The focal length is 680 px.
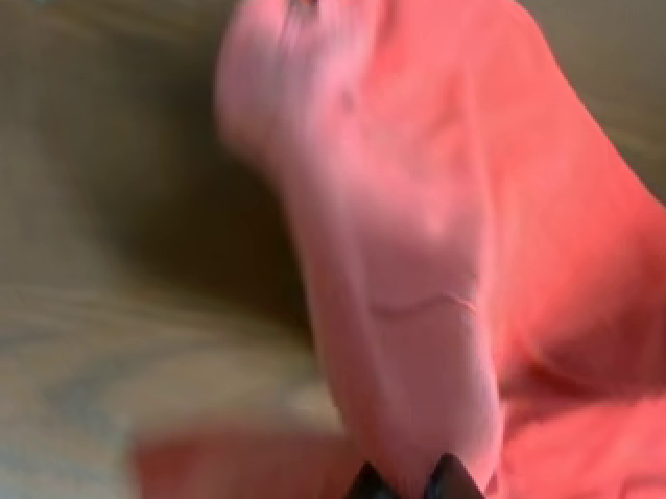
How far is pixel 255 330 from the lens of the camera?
0.425 metres

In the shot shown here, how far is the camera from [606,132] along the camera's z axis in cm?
56.7

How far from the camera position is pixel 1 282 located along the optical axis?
38.5 centimetres

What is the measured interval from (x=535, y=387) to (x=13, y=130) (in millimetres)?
370

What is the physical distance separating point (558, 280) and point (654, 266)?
107 millimetres

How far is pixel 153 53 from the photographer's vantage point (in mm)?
442

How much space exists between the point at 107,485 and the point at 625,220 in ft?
1.404

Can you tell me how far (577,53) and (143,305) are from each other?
1.373ft

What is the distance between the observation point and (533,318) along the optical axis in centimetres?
48.8

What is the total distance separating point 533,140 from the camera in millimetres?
526

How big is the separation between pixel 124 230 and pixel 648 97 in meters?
0.468

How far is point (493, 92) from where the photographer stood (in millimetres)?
515

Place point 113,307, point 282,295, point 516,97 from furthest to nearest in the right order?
point 516,97, point 282,295, point 113,307

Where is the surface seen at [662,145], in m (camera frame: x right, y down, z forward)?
(0.302, -0.096, 0.588)

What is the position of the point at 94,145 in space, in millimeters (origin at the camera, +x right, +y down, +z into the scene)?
(-138, -61, 417)

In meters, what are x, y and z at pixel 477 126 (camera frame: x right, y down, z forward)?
(0.108, -0.092, 0.498)

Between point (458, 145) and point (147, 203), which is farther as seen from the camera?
point (458, 145)

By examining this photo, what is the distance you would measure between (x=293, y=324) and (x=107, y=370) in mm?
110

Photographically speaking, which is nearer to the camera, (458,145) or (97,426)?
(97,426)

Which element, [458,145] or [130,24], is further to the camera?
[458,145]

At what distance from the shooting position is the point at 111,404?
39.0cm

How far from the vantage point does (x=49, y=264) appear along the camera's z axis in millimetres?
395

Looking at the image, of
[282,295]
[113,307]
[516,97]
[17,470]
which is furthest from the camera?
[516,97]
